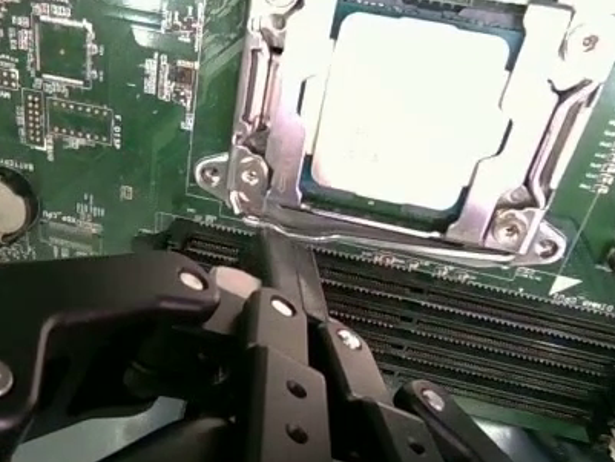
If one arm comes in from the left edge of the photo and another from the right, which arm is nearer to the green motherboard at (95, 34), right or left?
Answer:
left
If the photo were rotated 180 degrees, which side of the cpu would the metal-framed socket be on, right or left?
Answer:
right
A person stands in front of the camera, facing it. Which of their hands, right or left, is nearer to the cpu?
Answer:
left
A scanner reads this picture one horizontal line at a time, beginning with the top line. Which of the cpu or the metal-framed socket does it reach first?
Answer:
the cpu
